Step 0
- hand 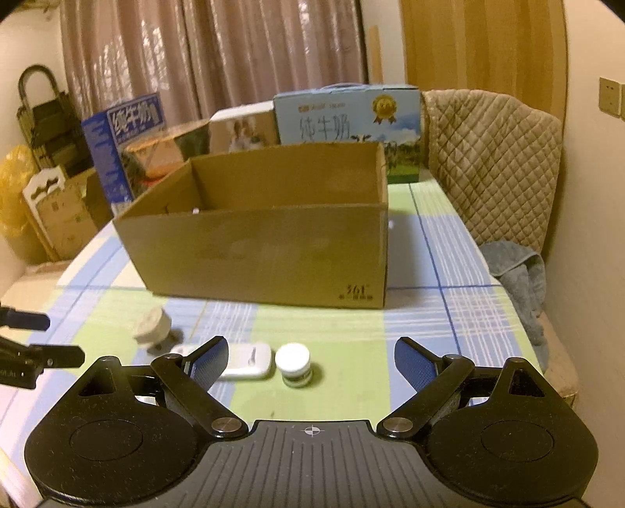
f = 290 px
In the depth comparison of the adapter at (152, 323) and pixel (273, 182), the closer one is the adapter at (152, 323).
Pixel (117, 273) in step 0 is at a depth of 441 mm.
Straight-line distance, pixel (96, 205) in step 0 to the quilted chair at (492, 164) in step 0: 1445 mm.
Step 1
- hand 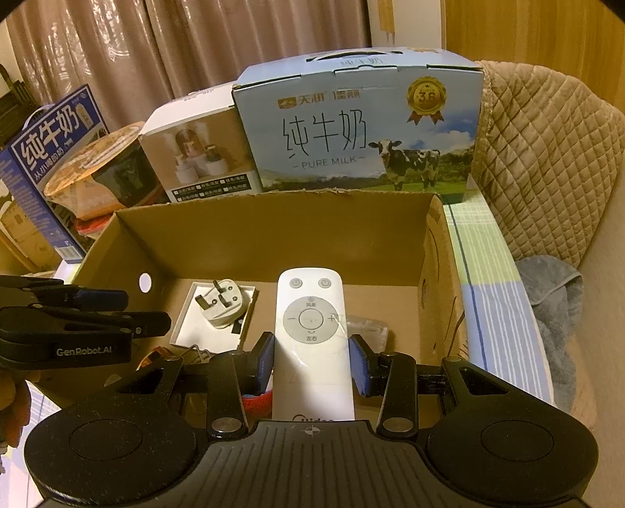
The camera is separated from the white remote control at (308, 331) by 142 mm.
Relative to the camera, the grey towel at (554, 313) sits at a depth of 448 mm.
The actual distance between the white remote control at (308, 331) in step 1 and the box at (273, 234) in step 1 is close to 146 mm.
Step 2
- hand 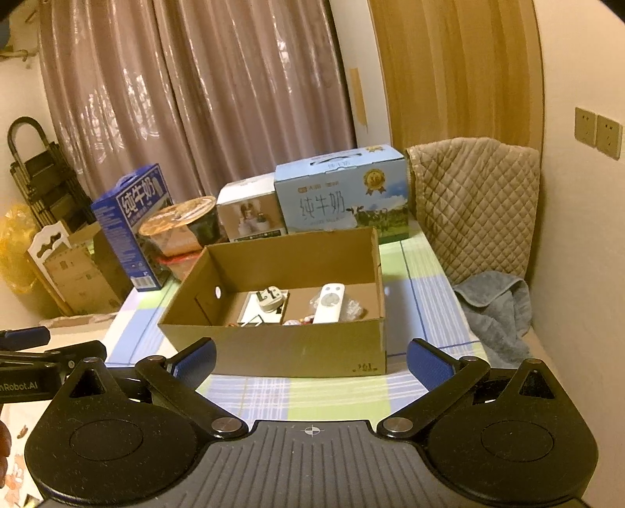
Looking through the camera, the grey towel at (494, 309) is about 691 mm away.
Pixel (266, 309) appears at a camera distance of 550 mm.
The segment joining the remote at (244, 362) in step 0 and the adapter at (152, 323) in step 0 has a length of 117 mm.
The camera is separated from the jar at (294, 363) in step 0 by 240 mm.
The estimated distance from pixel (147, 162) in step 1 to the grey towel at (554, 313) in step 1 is 773 mm.
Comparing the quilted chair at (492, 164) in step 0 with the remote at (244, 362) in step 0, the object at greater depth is the quilted chair.
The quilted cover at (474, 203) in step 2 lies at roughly 671 mm from the camera.
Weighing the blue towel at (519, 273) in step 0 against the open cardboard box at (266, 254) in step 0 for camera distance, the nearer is the open cardboard box.
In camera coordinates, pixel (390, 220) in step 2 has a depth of 620 mm.
